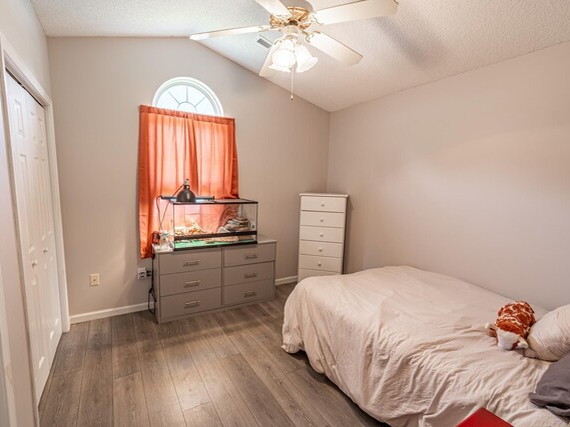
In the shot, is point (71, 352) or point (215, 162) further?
point (215, 162)

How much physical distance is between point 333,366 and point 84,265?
7.55 ft

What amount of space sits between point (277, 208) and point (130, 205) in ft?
5.46

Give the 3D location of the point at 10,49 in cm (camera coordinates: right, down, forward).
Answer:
(-130, -78, 128)

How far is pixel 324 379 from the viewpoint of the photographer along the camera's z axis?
1.97 m

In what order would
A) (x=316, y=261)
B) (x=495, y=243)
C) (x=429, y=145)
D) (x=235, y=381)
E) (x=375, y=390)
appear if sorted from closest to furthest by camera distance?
(x=375, y=390)
(x=235, y=381)
(x=495, y=243)
(x=429, y=145)
(x=316, y=261)

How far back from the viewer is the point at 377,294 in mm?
2075

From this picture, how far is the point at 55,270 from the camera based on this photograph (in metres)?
2.23

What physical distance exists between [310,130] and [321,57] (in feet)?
3.68

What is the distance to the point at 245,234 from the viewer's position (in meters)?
3.04

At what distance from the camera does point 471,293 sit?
84.9 inches

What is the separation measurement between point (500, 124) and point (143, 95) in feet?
9.81

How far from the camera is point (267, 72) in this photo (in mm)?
2059

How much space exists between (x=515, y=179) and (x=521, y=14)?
3.39ft

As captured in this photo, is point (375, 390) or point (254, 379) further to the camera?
point (254, 379)

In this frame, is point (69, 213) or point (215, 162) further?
point (215, 162)

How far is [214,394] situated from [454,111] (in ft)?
9.20

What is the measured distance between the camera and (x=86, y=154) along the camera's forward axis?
7.96 feet

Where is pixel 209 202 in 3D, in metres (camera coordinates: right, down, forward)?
(-0.76, -0.11, 2.81)

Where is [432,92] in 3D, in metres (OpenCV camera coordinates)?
(1.30, -1.08, 2.60)

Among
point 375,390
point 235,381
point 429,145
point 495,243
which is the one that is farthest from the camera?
point 429,145

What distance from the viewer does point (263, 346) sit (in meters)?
2.31

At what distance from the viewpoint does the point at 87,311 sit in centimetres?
257
